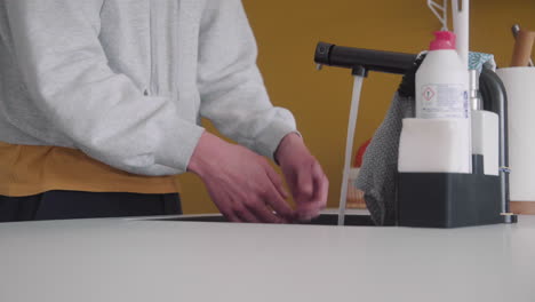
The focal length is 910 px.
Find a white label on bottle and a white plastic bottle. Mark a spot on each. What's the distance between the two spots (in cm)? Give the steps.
White label on bottle: pixel (444, 101), depth ~ 130.0 cm
White plastic bottle: pixel (442, 81), depth ~ 131.0 cm
Offset across the image ~ 2.9 cm
Depth offset = 131.0 - 130.0 = 1.0 cm
Straight-line distance = sqrt(offset across the image**2 + depth offset**2) = sqrt(2.9**2 + 1.0**2) = 3.1 cm
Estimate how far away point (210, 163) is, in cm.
162.0
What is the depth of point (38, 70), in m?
1.521
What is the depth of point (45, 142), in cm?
167.3
